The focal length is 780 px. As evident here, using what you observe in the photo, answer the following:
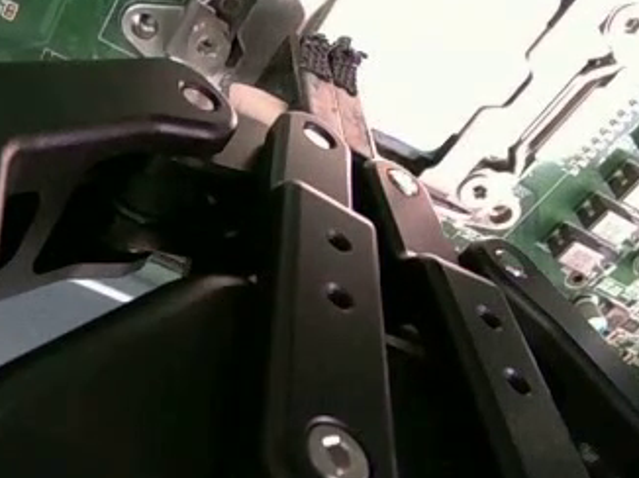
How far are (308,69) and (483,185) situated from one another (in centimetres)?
5.5

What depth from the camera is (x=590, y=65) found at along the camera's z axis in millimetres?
165

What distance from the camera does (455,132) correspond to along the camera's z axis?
16.9 centimetres

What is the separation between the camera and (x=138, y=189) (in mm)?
111

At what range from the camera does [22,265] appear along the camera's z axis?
0.097 metres

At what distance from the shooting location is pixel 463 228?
0.632ft

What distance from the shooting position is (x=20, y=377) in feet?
0.223

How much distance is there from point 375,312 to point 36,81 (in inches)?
2.03

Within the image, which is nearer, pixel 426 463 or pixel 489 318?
pixel 426 463

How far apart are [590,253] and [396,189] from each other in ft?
0.263

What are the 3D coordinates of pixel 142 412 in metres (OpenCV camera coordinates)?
(-0.017, 0.016, 0.071)

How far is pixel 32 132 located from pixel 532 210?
0.437 feet

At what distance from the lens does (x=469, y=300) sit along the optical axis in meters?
0.105

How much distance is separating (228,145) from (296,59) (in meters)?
0.032

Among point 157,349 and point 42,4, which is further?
point 42,4

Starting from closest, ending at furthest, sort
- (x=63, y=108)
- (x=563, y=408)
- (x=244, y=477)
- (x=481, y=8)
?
(x=244, y=477) < (x=63, y=108) < (x=563, y=408) < (x=481, y=8)

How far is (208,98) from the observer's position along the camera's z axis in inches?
4.73

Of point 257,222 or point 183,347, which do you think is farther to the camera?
point 257,222

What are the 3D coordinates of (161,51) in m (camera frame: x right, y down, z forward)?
(-0.033, -0.039, 0.158)

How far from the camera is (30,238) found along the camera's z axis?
96 millimetres

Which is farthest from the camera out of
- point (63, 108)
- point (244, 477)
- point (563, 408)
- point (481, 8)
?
point (481, 8)

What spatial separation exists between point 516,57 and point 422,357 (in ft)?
0.265

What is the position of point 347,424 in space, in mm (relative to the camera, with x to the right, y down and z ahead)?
(3, 17, 73)
